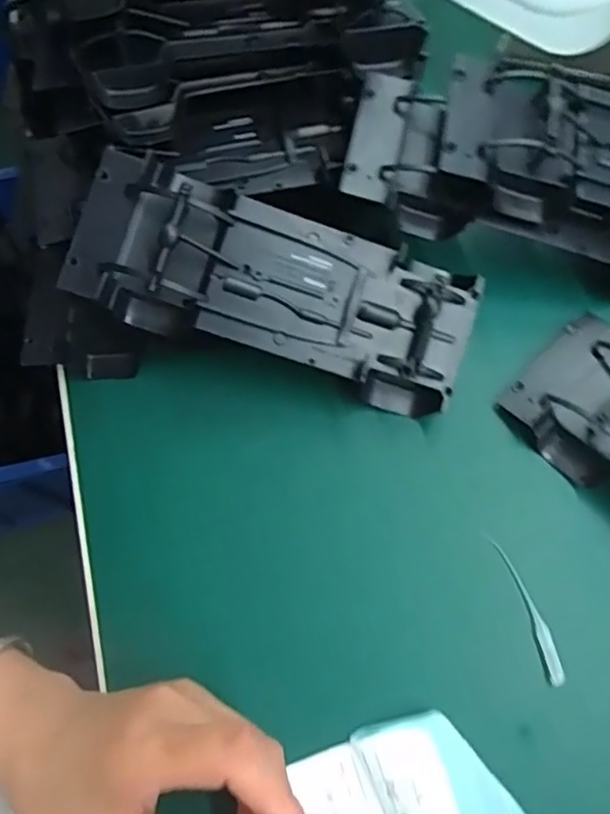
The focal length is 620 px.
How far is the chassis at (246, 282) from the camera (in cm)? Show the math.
Edges: (80, 219), (462, 360)
True size ≈ 20.0 cm
Size in pixels = √((462 − 80)² + (360 − 219)²) = 407 px
Distance = focal length × true size / size in pixels = 620 × 20.0 / 407 = 30.5 cm
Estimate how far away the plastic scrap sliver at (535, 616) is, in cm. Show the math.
Edges: (499, 546), (559, 687)
True size ≈ 7.0 cm
Size in pixels = √((559 − 499)² + (687 − 546)²) = 153 px
Distance = focal length × true size / size in pixels = 620 × 7.0 / 153 = 28.4 cm
